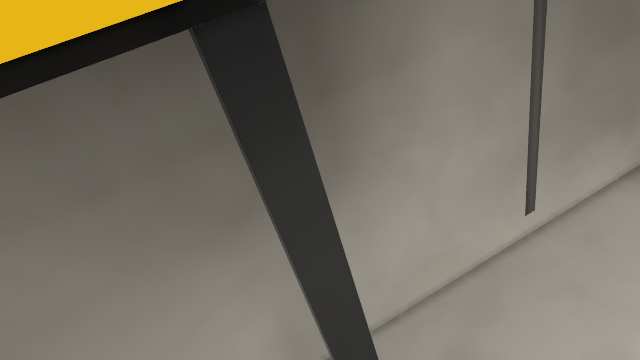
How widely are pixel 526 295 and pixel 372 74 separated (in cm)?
107.7

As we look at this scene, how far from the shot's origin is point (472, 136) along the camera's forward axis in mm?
1338

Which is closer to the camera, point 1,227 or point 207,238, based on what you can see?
point 1,227

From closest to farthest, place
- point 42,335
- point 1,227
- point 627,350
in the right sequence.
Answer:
point 1,227 → point 42,335 → point 627,350

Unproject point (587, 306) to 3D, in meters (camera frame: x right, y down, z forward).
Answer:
(0.964, 0.456, 1.425)

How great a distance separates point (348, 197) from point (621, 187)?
1.448 m

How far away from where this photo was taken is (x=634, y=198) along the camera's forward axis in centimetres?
176.3

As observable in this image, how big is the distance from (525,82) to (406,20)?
0.557m

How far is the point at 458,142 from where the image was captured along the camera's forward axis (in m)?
1.321

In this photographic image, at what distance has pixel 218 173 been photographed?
1.002m

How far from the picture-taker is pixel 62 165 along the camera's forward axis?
2.761 ft

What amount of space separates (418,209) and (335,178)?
1.249ft

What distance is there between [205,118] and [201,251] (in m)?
0.374

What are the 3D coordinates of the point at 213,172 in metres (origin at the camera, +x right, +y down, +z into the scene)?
(-0.268, -0.019, 0.995)

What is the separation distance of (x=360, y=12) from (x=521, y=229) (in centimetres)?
123.8

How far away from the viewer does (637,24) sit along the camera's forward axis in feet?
4.781

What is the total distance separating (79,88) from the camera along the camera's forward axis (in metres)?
0.795

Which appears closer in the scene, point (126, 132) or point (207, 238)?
point (126, 132)

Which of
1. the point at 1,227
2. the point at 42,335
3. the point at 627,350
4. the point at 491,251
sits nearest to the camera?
the point at 1,227

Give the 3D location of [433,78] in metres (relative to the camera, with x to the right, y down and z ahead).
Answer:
(0.334, -0.299, 1.163)

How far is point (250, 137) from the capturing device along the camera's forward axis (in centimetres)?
57.4

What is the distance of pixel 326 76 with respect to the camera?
3.328ft

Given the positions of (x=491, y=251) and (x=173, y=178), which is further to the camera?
(x=491, y=251)
